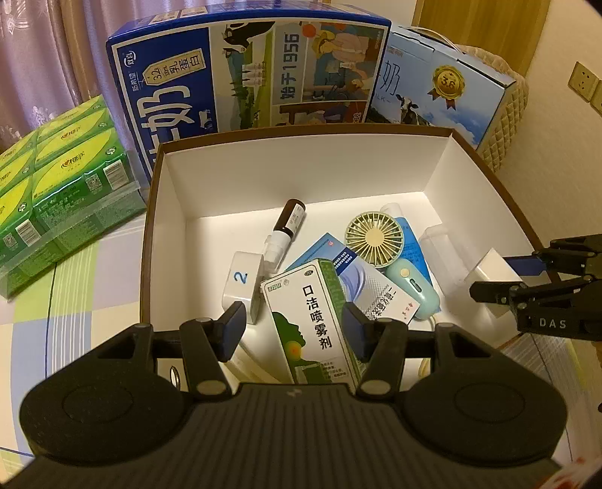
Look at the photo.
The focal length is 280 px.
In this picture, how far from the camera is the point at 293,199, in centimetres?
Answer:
32.3 cm
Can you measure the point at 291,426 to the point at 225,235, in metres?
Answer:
0.286 m
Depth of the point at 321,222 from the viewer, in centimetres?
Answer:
34.0 cm
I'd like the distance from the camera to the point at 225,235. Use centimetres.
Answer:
31.9 cm
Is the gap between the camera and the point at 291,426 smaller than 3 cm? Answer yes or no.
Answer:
no
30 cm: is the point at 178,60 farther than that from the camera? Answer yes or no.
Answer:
no
